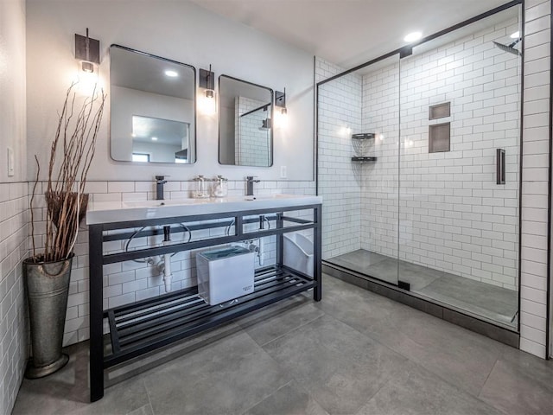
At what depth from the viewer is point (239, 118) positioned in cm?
257

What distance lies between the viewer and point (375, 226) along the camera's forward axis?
3674 mm

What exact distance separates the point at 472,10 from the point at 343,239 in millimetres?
2687

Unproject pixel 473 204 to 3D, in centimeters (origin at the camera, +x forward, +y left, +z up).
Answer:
(282, -211, 3)

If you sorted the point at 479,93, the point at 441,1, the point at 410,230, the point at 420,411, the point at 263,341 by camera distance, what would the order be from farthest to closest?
the point at 410,230
the point at 479,93
the point at 441,1
the point at 263,341
the point at 420,411

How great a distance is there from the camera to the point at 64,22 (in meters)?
1.69

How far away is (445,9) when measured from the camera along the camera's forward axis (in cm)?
234

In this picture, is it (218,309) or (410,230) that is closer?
(218,309)

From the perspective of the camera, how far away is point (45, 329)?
1495 mm

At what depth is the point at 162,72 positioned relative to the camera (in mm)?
2096

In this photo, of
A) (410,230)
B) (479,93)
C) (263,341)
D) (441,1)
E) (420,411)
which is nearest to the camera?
(420,411)

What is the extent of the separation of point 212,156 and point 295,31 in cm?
157

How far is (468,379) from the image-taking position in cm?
149

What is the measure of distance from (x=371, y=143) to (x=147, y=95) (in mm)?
2832

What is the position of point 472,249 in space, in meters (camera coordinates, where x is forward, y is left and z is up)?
(2.86, -2.13, -0.46)

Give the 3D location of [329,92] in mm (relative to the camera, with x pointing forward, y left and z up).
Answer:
(3344, -677, 1470)

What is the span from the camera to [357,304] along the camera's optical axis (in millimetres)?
2426

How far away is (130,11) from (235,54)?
89cm

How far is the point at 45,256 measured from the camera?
5.06 feet

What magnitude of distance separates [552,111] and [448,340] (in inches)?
64.0

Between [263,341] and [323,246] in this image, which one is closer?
[263,341]

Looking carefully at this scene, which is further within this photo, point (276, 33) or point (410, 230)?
point (410, 230)

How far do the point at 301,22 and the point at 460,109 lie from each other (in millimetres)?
1937
